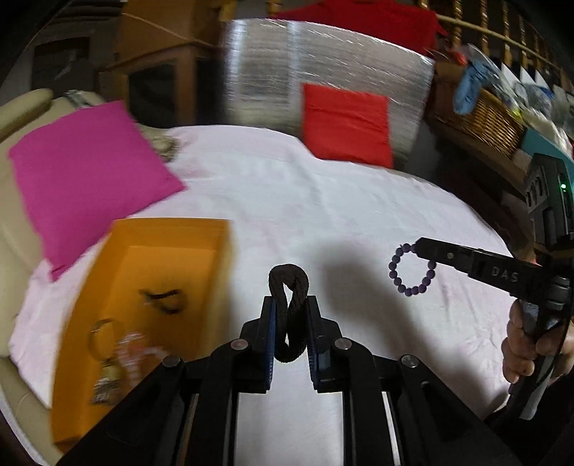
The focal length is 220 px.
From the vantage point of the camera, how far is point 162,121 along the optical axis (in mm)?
732

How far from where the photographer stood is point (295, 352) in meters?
0.110

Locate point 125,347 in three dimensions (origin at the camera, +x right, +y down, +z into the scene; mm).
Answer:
(-199, 126, 198)

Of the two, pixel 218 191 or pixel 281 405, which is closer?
pixel 281 405

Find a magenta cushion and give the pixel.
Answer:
(90, 172)

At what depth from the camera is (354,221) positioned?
1.374 feet

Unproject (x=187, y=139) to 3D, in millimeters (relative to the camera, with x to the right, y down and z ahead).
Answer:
(-298, -324, 567)

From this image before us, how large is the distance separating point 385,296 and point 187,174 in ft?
1.874

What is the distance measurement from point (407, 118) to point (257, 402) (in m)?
1.220

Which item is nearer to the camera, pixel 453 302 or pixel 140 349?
pixel 140 349

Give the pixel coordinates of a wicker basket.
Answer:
(484,118)

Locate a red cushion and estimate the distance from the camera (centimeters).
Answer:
(346, 123), 78.2 centimeters

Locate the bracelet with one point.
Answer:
(412, 268)

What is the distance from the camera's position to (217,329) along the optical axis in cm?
23.0

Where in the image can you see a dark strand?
[163, 299]

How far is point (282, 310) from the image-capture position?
0.112 meters

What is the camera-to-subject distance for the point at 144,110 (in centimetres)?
68.6

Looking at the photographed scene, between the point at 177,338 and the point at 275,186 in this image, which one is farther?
the point at 275,186

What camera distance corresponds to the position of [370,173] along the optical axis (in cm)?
63.9

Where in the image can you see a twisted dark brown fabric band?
(288, 283)

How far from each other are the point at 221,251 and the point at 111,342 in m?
0.200

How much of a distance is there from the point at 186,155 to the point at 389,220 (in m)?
0.563

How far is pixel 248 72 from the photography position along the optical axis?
767mm
